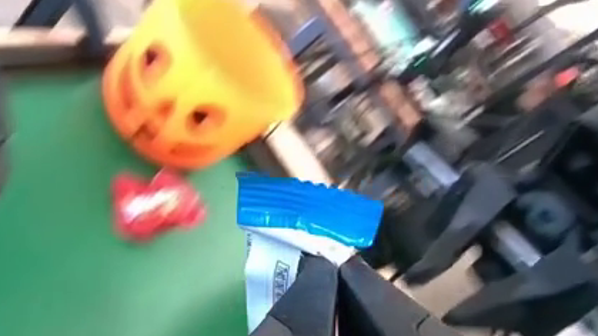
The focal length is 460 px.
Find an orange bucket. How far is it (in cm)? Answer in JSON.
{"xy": [201, 82], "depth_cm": 39.7}
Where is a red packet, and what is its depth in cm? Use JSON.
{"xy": [157, 203], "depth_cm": 41.4}
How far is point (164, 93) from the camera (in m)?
0.415
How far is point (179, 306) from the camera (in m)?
0.409
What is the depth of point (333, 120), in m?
2.769
